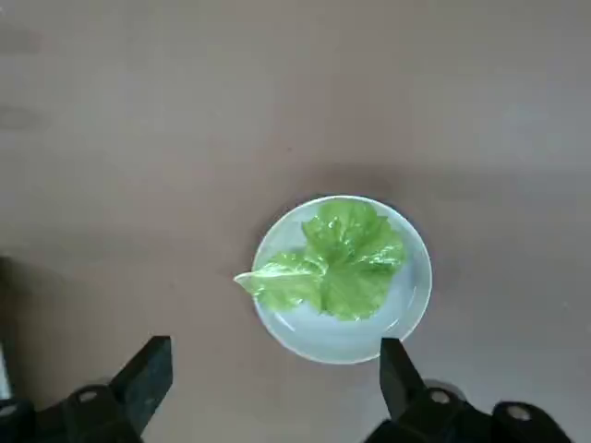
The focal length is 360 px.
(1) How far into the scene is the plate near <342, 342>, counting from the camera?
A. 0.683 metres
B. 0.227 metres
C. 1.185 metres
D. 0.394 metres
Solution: D. 0.394 metres
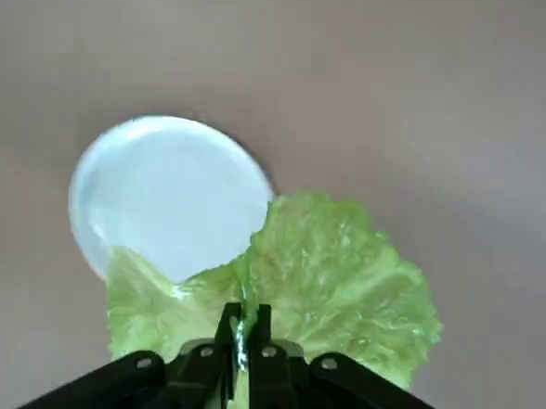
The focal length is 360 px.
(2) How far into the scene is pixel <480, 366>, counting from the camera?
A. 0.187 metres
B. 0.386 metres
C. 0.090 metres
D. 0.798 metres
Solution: B. 0.386 metres
